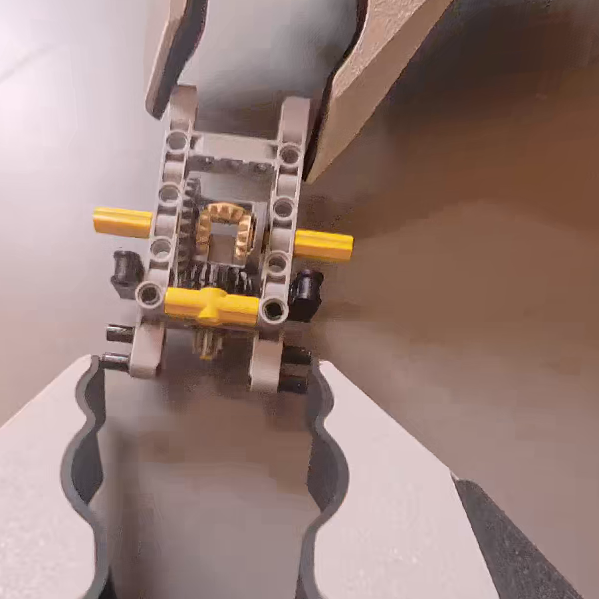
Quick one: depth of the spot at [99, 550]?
~6.9 cm
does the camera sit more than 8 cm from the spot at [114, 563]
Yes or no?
Yes
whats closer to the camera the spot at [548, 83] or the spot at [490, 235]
The spot at [490, 235]
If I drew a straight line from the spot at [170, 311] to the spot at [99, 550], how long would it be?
~7.7 cm
